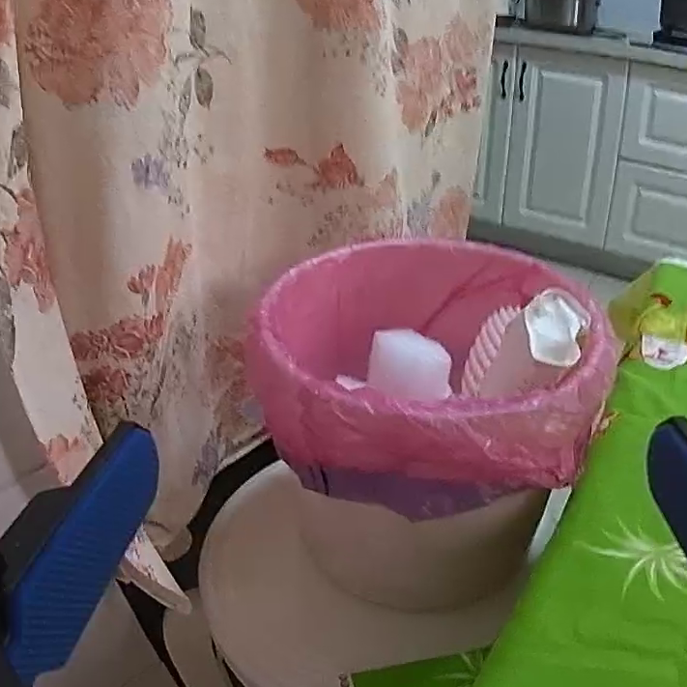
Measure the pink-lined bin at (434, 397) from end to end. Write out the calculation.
Actual span ≈ 21.9 cm
Opposite edges: (289, 465), (616, 352)
Apparent span = √((616 - 289)² + (465 - 352)²) = 346 px
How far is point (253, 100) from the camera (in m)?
0.47
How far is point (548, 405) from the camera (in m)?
0.31
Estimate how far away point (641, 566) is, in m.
0.29
